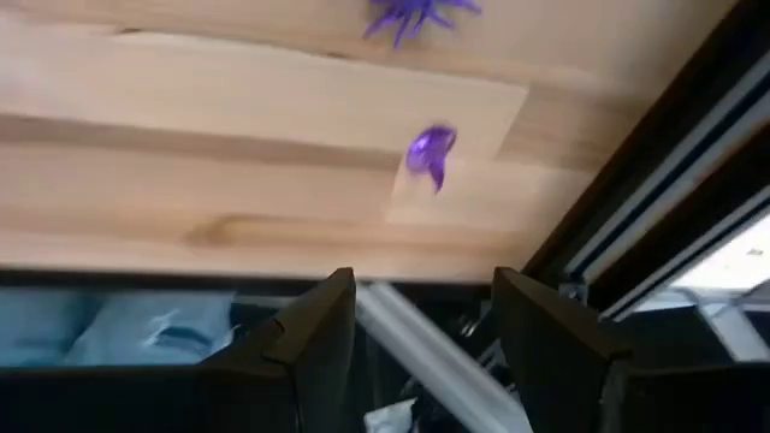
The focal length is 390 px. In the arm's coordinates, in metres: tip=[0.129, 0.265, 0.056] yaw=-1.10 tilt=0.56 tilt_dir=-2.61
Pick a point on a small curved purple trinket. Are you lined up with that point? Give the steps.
Small curved purple trinket: at (431, 144)
Where the gripper would land: (415, 141)
Offset right in the picture ≈ 0.006 m
Offset up in the picture ≈ -0.002 m
Picture right, in the arm's axes = (cos(yaw), sin(yaw)) = (cos(-1.10), sin(-1.10)) = (0.454, -0.891)
Picture up, in the arm's axes = (-sin(yaw), cos(yaw)) = (0.891, 0.454)
Move = offset right · picture right + offset up · picture up = 0.006 · (0.454, -0.891) + (-0.002) · (0.891, 0.454) = (0.001, -0.006) m
New position = tip + move = (0.129, 0.265) + (0.001, -0.006) = (0.130, 0.259) m
Distance to move = √(0.001² + (-0.006)²) = 0.006 m
Lined up (within 0.02 m)? 0.006 < 0.02, so yes
